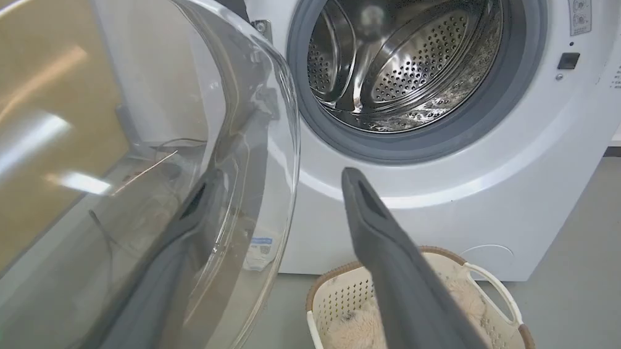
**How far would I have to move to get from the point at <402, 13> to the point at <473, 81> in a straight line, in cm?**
Approximately 29 cm

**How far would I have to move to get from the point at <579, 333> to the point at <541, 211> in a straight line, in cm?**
Approximately 27 cm

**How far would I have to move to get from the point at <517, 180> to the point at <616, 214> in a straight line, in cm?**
Approximately 61 cm

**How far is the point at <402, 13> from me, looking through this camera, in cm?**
Approximately 68 cm

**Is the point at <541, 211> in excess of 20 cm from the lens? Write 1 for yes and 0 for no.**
1

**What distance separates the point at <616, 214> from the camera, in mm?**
Approximately 837 mm

